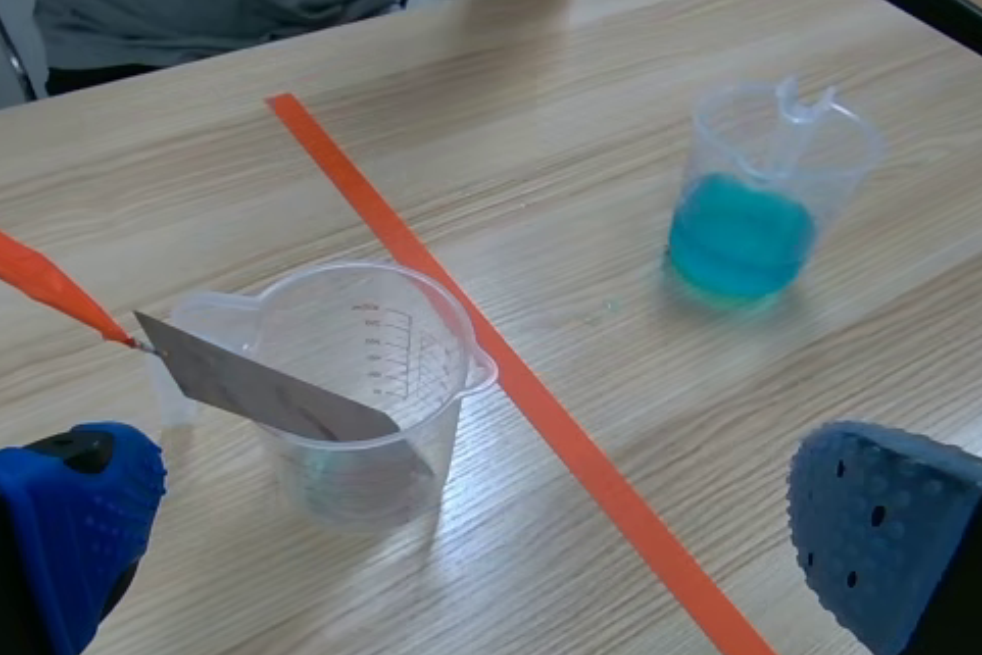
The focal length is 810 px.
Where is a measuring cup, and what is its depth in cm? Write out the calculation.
Pixel: (740, 229)
Edges: (684, 278), (808, 104)
Size in pixels = √((808 − 684)² + (278 − 104)²) = 214 px
Real size ≈ 11.6 cm
Distance from the camera = focal length × real size ÷ size in pixels = 810 × 11.6 ÷ 214 = 43.9 cm
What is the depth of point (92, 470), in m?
0.097
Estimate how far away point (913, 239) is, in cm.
49.8
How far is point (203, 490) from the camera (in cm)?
36.2
